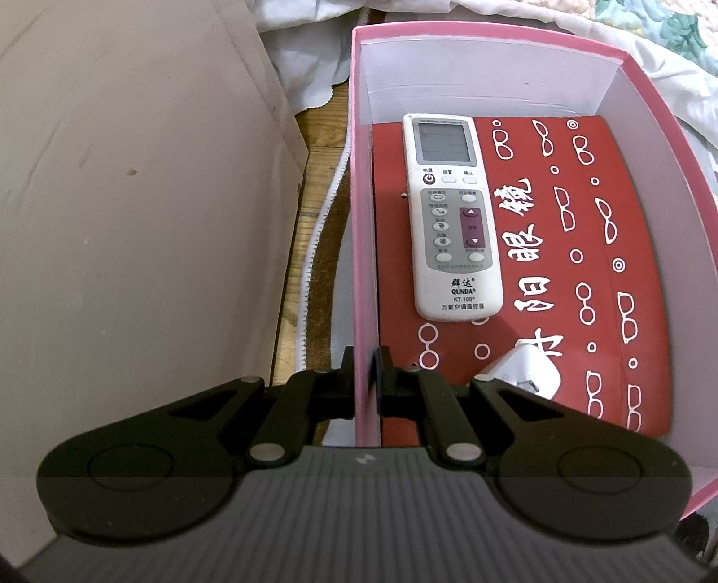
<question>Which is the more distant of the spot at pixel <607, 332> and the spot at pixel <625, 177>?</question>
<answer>spot at pixel <625, 177></answer>
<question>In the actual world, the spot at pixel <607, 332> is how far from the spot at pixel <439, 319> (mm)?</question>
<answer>113</answer>
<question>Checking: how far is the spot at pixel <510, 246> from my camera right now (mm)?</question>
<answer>191</answer>
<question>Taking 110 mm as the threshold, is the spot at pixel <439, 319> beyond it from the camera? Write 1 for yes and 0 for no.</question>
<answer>1</answer>
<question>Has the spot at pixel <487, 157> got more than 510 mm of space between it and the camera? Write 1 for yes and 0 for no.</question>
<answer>0</answer>
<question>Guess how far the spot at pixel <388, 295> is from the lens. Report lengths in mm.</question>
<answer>193</answer>
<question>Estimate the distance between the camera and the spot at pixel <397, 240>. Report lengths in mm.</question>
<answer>202</answer>
